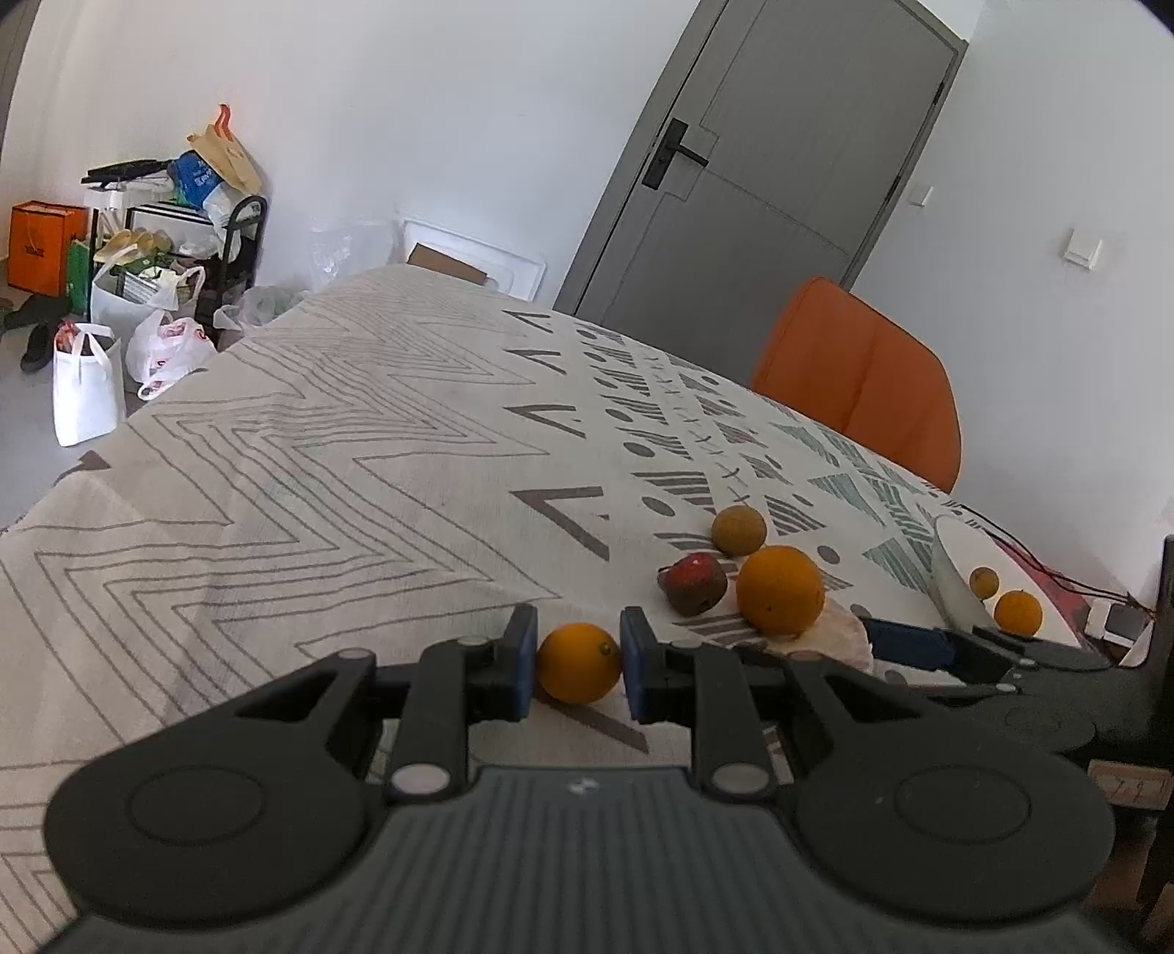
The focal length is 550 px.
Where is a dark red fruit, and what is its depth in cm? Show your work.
Pixel: (692, 583)
Edge pixels: (665, 599), (724, 569)
Size in pixels = √((724 - 665)² + (599 - 569)²) = 66 px
Actual size ≈ 2.6 cm
Distance from the camera = focal length · actual size / size in pixels = 550 · 2.6 / 66 = 21.7 cm
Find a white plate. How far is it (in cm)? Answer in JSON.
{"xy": [954, 579], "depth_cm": 28.7}
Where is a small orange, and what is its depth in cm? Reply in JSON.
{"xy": [579, 663], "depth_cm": 13.2}
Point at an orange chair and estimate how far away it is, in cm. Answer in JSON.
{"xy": [858, 382], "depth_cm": 82.5}
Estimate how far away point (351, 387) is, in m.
0.239
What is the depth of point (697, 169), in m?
1.408
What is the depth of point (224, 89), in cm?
106.8
